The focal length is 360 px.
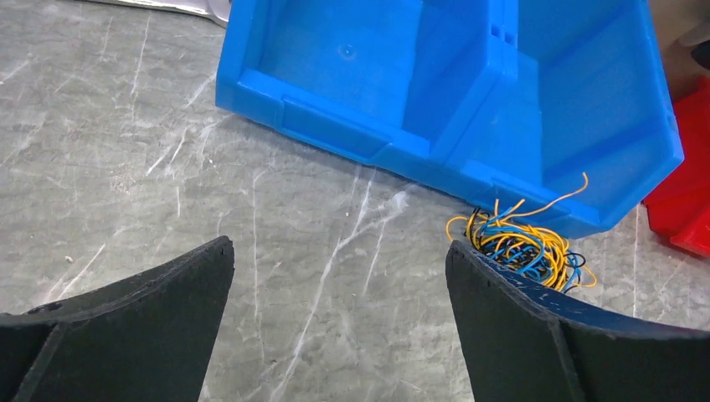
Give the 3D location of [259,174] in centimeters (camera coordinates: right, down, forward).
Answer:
(-6.6, -2.0, 25.3)

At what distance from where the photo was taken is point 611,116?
29.7 centimetres

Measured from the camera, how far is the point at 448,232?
0.960 ft

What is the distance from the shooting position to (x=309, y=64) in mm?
299

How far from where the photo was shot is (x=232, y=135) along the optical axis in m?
0.256

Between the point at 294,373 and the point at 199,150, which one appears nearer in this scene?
the point at 294,373

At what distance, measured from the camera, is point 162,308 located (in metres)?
0.093

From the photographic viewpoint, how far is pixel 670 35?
0.347 metres

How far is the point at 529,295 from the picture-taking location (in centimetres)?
8.8

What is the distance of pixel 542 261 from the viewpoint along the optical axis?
263mm

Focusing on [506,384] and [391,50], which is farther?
[391,50]

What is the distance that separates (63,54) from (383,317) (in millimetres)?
274

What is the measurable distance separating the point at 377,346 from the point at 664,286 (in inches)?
12.79

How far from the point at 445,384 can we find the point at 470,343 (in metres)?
0.156

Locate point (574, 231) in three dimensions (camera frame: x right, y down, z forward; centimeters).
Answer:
(18.0, 2.3, 29.2)

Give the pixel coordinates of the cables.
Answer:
[523,244]

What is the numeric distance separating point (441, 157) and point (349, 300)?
11.4 centimetres

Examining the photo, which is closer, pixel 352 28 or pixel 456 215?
pixel 456 215
